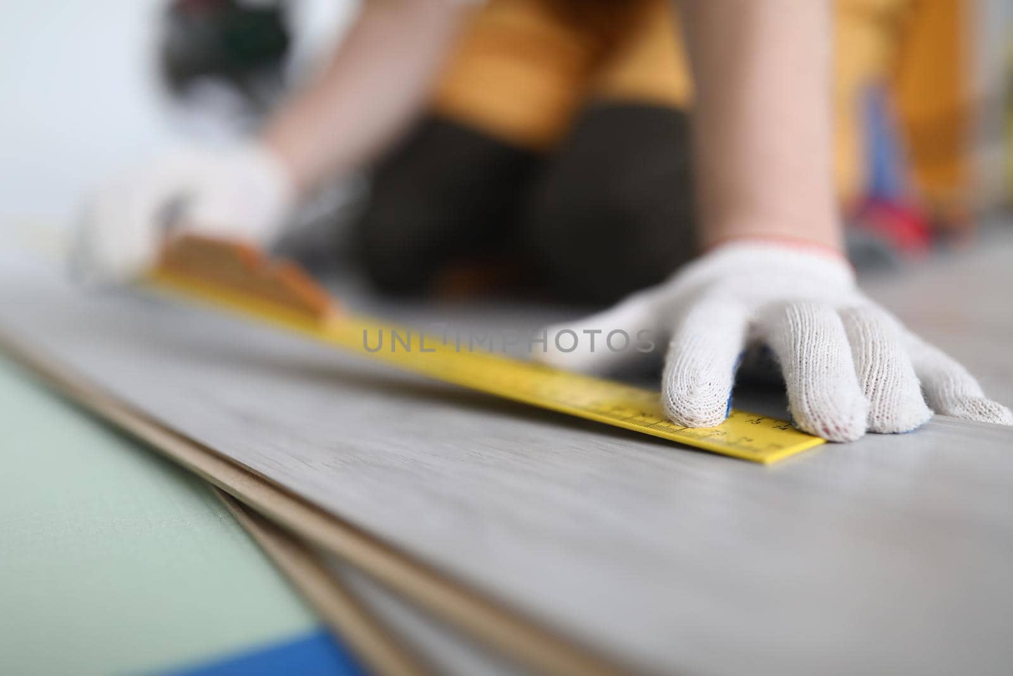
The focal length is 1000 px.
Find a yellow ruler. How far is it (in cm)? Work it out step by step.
Position in the image: (473, 366)
Opposite edges: (154, 275), (823, 442)
Span in the image = sqrt((823 - 154)^2 + (442 - 275)^2) = 690 px
True span: about 27.7 cm
Distance from the camera = focal length * true span / span in the image = 1000 * 27.7 / 690 = 40.1 cm
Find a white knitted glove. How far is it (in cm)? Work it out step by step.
Position in the image: (180, 201)
Opposite edges: (72, 245), (287, 172)
Span in the image = sqrt((287 - 72)^2 + (245 - 172)^2) = 227 px
True span: about 14.1 cm
Distance from the camera = focal length * true span / span in the image = 1000 * 14.1 / 227 = 62.1 cm
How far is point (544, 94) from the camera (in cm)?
73.6
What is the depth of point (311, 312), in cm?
47.0
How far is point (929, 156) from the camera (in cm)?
89.2
